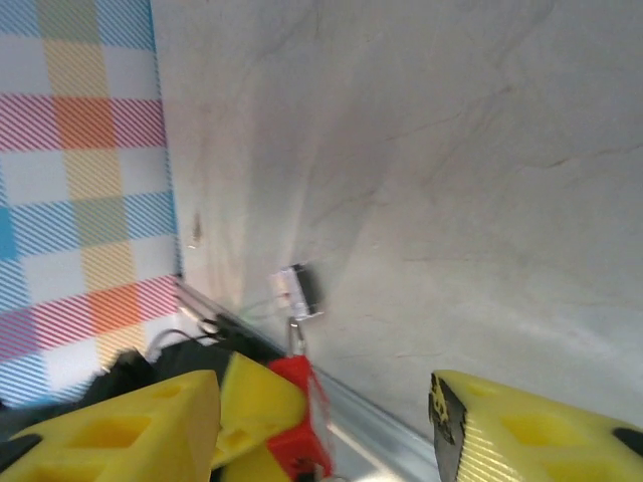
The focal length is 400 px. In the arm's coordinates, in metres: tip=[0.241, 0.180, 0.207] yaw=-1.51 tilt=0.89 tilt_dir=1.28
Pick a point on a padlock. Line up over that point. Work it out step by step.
Padlock: pixel (301, 447)
Going straight down, the gripper lands at: (592, 258)
Error right in the image ≈ -0.054 m
Error up in the image ≈ -0.065 m
Image right, in the arm's axes = (cos(yaw), sin(yaw)) = (cos(-1.51), sin(-1.51)) = (0.061, -0.998)
Image up, in the arm's axes = (-sin(yaw), cos(yaw)) = (0.998, 0.061)
Move = error right × image right + error up × image up = -0.054 × (0.061, -0.998) + (-0.065) × (0.998, 0.061) = (-0.068, 0.050) m
Goal = tip + move = (0.241, 0.180) + (-0.068, 0.050) = (0.173, 0.230) m
Distance to move = √((-0.068)² + 0.050²) = 0.084 m
Already lined up (within 0.02 m)? 0.084 ≥ 0.02, so no
